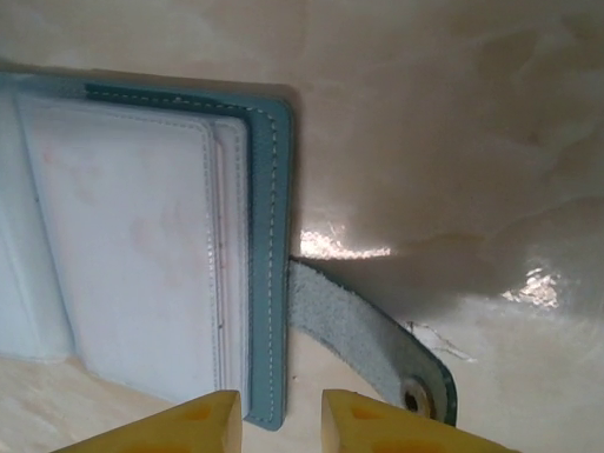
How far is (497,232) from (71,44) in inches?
4.50

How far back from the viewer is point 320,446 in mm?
149

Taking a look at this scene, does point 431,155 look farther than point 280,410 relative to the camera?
No

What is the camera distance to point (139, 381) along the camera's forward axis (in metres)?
0.152

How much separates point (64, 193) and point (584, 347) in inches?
5.40

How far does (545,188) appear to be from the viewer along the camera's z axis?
9.3cm

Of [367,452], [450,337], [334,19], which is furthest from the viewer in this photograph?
[450,337]

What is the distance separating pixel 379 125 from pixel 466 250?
0.110 ft

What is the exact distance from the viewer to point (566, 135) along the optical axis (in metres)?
0.088

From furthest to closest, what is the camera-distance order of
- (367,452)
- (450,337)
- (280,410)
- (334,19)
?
(280,410) > (450,337) > (334,19) > (367,452)

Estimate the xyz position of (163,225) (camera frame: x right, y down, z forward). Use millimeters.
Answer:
(-37, 0, 121)

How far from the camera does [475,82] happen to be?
9.0cm

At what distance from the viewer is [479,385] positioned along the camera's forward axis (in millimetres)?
117

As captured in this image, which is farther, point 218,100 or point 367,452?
point 218,100

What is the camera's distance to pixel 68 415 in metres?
0.201

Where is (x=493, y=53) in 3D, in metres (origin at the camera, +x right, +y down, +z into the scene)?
(0.035, -0.032, 0.087)

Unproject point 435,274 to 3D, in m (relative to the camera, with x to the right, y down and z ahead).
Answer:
(0.031, 0.011, 0.109)

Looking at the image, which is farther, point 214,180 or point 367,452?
point 214,180

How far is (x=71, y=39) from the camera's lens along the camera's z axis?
0.118 meters

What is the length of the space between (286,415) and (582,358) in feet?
0.283

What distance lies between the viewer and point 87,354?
15.5 cm

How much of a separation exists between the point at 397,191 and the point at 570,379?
6.0cm

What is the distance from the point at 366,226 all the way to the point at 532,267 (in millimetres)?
36
